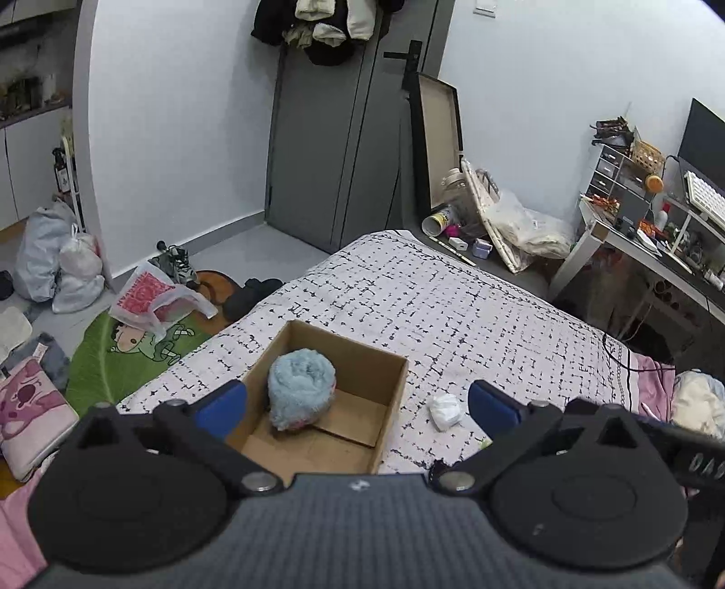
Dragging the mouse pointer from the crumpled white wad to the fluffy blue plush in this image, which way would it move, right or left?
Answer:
Left
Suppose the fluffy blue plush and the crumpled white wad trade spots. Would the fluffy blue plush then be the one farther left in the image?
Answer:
No
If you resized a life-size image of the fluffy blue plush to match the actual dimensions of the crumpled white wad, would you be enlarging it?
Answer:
No
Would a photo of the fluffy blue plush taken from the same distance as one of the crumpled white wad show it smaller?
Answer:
No
